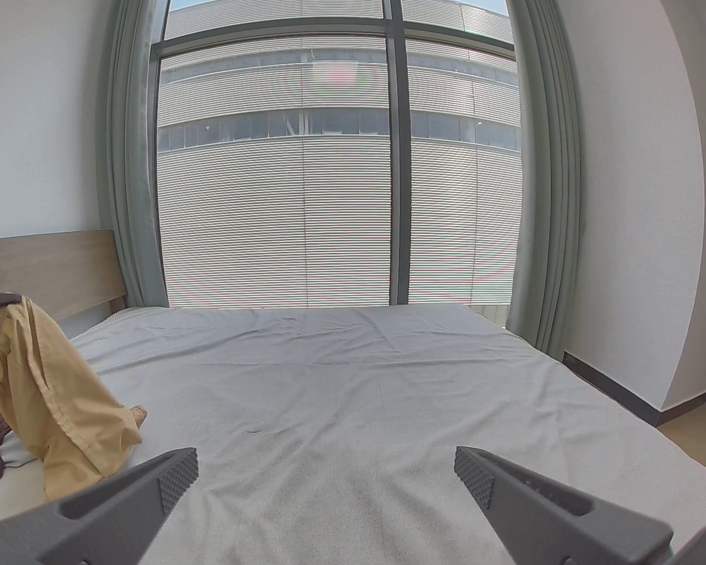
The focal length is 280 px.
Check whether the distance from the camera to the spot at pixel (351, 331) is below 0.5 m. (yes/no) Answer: no
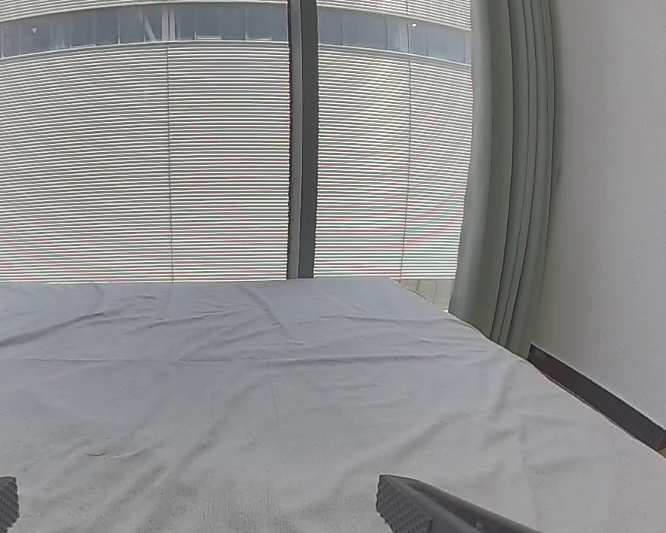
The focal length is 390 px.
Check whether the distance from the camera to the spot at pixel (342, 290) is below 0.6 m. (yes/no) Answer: no
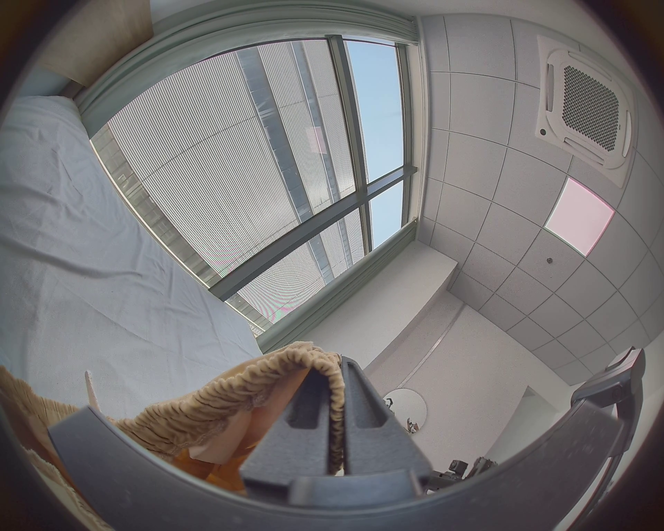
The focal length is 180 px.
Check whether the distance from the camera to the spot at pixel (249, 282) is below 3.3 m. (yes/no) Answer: yes
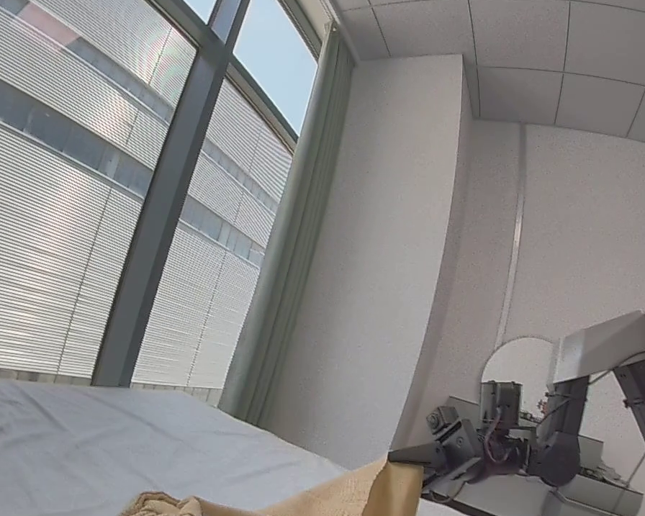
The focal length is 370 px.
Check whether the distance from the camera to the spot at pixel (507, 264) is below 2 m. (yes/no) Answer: no
